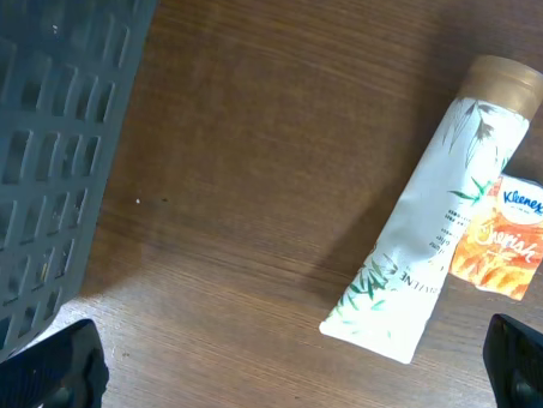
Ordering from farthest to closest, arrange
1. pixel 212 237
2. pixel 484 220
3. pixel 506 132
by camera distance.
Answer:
pixel 212 237 > pixel 484 220 > pixel 506 132

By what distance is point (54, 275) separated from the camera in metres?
0.27

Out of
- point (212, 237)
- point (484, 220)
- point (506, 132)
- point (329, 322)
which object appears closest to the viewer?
point (506, 132)

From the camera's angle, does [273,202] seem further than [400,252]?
Yes

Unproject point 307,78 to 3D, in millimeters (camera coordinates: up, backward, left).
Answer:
(93, -286, -27)

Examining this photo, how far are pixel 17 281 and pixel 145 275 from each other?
10.0cm

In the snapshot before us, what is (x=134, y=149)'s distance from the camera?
0.31 metres

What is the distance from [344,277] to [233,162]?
0.12 meters

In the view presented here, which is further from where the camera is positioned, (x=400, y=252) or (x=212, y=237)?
(x=212, y=237)

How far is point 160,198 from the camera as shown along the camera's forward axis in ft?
1.02

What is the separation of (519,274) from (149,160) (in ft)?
0.92

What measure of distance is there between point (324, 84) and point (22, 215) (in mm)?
208

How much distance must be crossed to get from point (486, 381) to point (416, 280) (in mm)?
109

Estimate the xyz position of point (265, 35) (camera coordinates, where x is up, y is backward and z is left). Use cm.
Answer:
(12.5, -28.8, 0.4)

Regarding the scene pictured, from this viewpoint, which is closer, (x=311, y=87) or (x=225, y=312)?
(x=311, y=87)

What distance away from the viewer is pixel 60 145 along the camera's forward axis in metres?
0.23

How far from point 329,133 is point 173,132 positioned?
4.72 inches

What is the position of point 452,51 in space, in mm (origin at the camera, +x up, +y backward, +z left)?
(109, -267, -129)

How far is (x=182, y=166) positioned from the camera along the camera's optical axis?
0.31 m

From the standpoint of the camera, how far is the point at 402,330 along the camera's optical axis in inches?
10.22

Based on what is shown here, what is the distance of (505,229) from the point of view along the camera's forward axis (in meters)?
0.25

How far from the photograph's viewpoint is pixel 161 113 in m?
0.31

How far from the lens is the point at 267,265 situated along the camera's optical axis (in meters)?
0.30
